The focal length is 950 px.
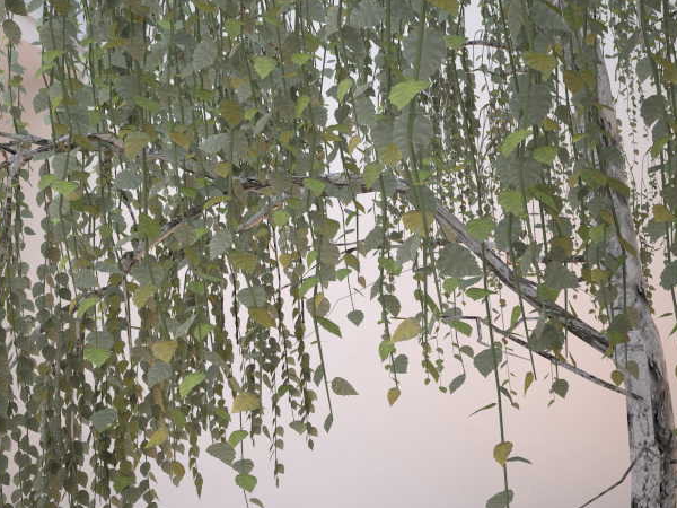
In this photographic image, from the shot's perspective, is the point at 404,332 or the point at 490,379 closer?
the point at 404,332

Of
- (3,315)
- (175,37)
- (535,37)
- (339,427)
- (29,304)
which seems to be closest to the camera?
(535,37)

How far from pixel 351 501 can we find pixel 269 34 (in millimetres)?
3503

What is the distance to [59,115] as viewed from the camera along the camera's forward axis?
5.10ft

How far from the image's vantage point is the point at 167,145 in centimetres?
258

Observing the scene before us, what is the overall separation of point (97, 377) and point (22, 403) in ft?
10.4

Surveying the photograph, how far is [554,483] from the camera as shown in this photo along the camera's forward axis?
387cm

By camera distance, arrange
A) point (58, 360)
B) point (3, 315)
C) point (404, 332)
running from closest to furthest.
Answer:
point (404, 332) → point (3, 315) → point (58, 360)

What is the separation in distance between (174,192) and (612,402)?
2143 mm

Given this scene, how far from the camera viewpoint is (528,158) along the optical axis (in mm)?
653

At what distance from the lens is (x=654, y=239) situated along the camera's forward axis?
0.98 meters

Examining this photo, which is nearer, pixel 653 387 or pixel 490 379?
pixel 653 387

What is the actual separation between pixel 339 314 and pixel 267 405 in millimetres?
500

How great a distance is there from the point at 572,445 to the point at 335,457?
1029 millimetres

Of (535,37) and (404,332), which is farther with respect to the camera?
(535,37)

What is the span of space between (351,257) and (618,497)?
293 cm

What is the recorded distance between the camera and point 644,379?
61.2 inches

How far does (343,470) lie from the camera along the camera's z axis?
13.7ft

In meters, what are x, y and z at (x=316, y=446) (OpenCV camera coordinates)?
(-0.09, 0.83, 4.21)

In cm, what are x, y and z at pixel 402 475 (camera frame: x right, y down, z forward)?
(26, 95, 408)

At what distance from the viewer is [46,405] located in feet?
5.02

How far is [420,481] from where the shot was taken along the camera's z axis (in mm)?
4052

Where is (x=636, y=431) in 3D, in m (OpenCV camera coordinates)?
(0.50, 0.30, 1.56)
